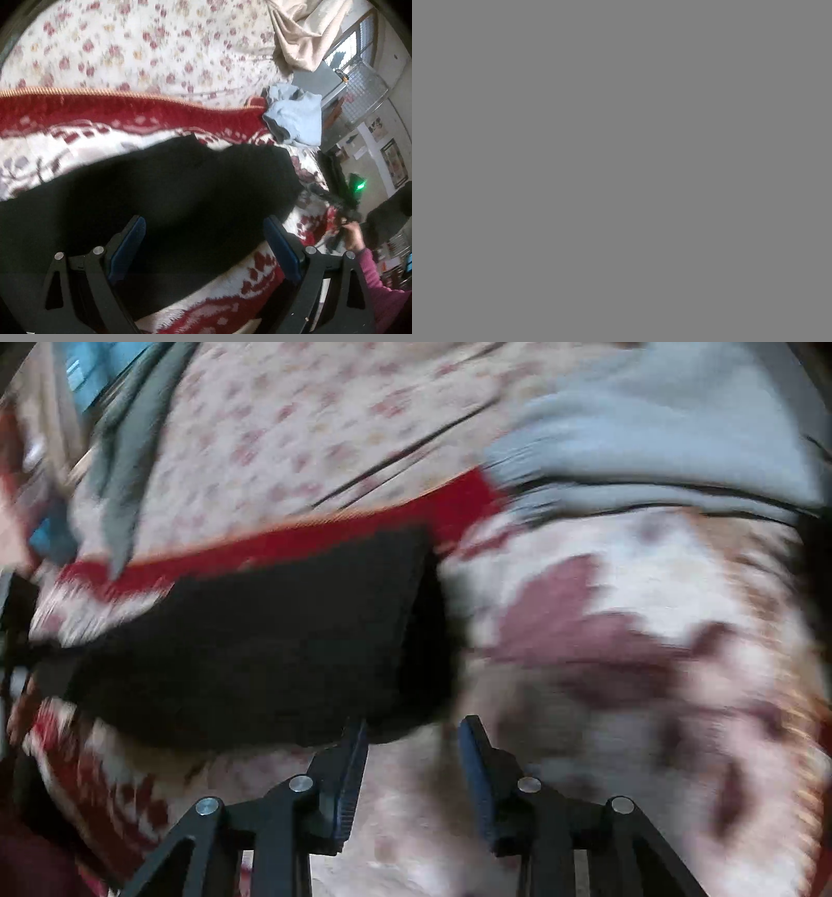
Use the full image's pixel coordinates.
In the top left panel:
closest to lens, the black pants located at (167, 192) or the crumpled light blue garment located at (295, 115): the black pants
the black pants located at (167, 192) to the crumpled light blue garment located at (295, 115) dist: 519 mm
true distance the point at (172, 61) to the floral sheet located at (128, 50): 112 mm
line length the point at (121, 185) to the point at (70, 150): 111 mm
